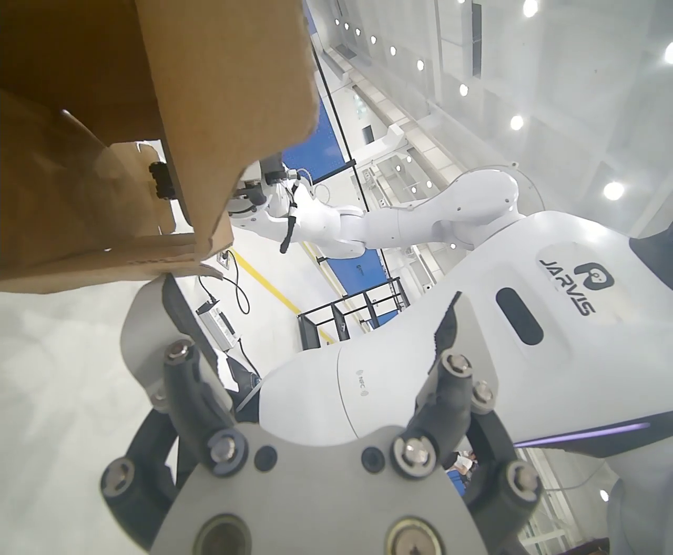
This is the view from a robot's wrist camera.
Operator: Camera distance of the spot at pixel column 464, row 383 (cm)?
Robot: 7.3 cm
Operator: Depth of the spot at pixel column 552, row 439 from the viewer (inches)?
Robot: 9.8 in
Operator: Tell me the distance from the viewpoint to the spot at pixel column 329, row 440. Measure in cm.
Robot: 38.2 cm
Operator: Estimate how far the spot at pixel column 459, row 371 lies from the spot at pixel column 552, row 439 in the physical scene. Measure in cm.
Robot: 30.3 cm
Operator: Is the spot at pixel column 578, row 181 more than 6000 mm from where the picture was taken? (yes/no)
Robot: no
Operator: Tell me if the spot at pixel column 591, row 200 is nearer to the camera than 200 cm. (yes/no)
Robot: no
